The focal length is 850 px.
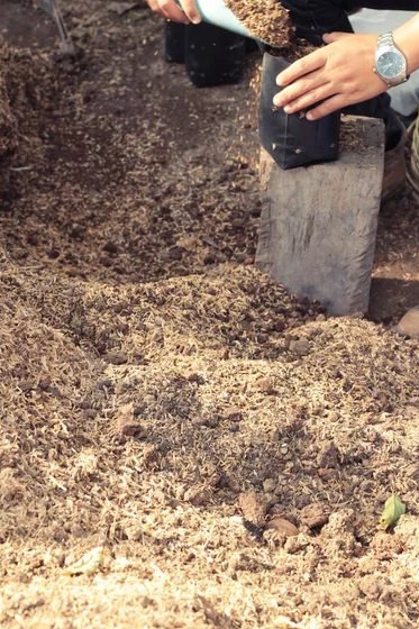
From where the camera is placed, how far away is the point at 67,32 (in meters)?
4.14

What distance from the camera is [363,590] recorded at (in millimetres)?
1709

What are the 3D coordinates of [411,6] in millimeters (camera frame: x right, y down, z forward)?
(668, -1018, 2823)

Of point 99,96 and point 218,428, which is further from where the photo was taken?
point 99,96

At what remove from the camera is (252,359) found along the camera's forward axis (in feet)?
7.93

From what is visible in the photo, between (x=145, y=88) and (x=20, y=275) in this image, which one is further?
(x=145, y=88)

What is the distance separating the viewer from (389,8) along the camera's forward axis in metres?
2.89

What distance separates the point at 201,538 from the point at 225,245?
4.75ft

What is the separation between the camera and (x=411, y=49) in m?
2.24

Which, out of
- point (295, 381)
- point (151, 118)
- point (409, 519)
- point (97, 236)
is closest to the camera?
point (409, 519)

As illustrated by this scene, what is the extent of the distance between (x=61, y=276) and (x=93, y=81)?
1566 mm

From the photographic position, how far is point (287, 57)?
2404 millimetres

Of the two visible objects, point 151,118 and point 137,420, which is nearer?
point 137,420

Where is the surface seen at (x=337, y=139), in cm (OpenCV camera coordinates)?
(38, -51, 250)

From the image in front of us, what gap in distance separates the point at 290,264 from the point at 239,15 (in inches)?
31.4

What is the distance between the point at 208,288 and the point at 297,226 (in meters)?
0.34

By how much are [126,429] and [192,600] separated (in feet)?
1.82

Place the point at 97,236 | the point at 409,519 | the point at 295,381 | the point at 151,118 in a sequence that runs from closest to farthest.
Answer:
1. the point at 409,519
2. the point at 295,381
3. the point at 97,236
4. the point at 151,118

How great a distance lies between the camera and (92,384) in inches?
84.1

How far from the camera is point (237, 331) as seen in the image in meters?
2.57

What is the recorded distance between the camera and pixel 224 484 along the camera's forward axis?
6.51ft

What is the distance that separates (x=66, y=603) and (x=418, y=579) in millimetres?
735

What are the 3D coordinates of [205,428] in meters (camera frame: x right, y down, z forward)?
(-0.01, 0.28, 2.08)
